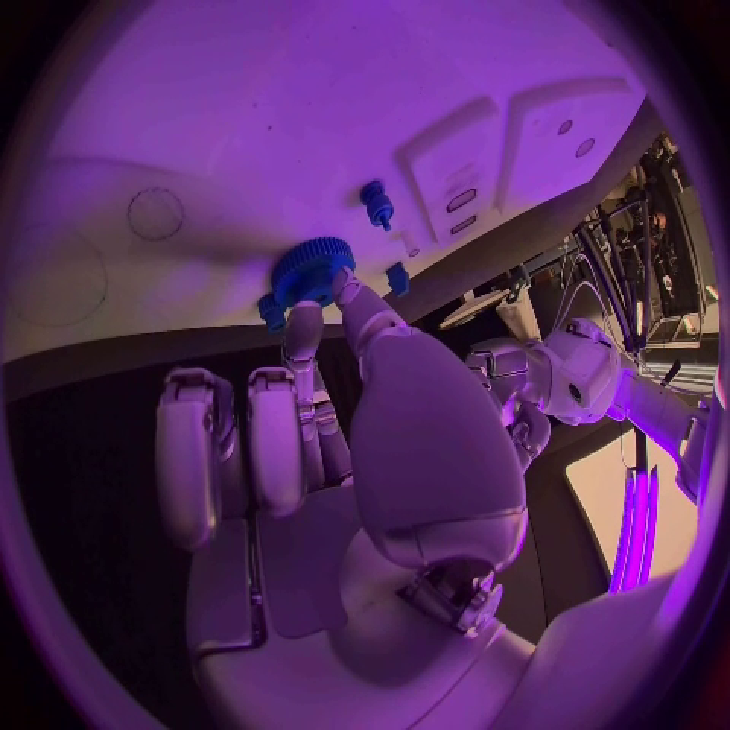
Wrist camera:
**Question:** How far from the gear @ x=311, y=272 is the small blue peg @ x=376, y=199?
**Answer:** I'd say 5.3 cm.

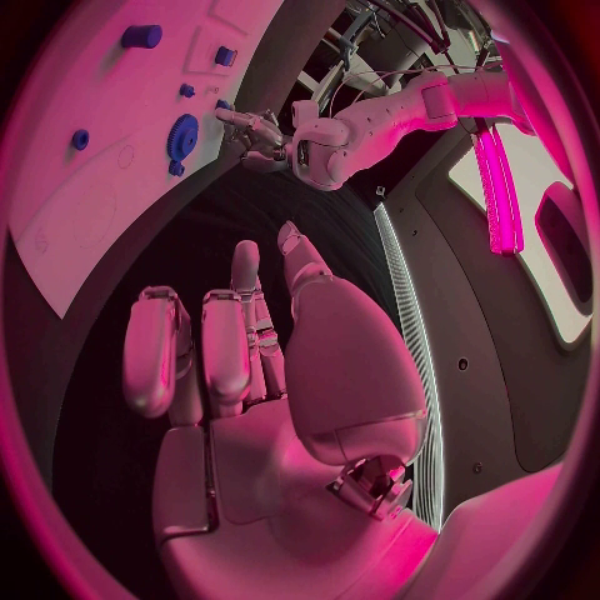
**Question:** How far from point x=403, y=215 is the curved pale strip @ x=419, y=346?
**Answer:** I'd say 161.9 cm.

